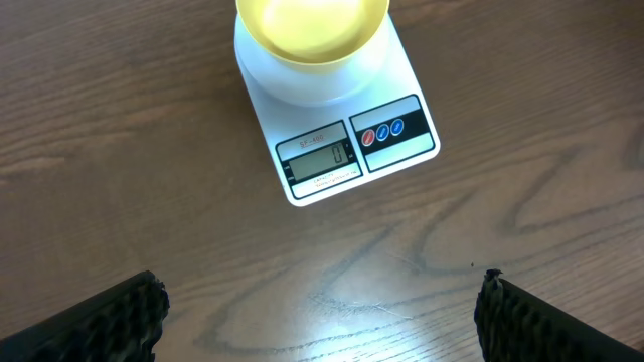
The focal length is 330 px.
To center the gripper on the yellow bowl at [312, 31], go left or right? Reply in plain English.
Hmm, left.

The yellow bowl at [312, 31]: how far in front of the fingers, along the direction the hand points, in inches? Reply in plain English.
About 9.8 inches along the axis.

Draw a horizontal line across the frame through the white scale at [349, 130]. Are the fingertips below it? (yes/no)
Yes.

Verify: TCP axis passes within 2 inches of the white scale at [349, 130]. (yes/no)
Yes

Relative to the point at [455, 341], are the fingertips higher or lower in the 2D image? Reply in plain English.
In the 2D image, the fingertips appear higher than the point at [455, 341].

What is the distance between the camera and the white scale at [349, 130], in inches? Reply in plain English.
11.9 inches from the camera.

